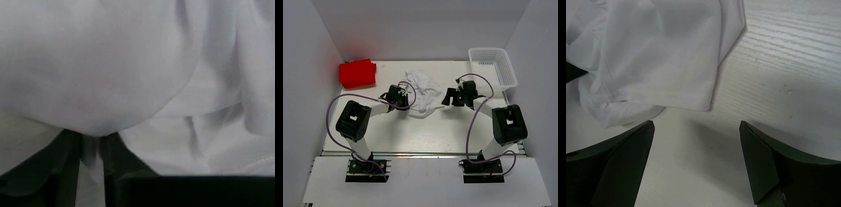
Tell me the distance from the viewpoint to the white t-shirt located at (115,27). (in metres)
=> In this image, the depth of the white t-shirt located at (115,27) is roughly 0.130 m.
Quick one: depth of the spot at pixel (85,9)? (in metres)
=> Measured from the camera, the spot at pixel (85,9) is 0.125 m away.
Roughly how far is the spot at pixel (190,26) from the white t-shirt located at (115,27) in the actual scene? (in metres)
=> The straight-line distance between the spot at pixel (190,26) and the white t-shirt located at (115,27) is 0.034 m.
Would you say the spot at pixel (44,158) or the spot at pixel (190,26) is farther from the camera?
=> When the spot at pixel (44,158) and the spot at pixel (190,26) are compared by camera distance, the farther is the spot at pixel (190,26).
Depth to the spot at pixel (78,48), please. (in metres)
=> In this image, the depth of the spot at pixel (78,48) is roughly 0.128 m.
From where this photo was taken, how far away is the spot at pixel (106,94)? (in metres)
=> From the viewpoint of this photo, the spot at pixel (106,94) is 0.133 m away.
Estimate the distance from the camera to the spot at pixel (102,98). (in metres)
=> The spot at pixel (102,98) has a depth from the camera of 0.133 m.
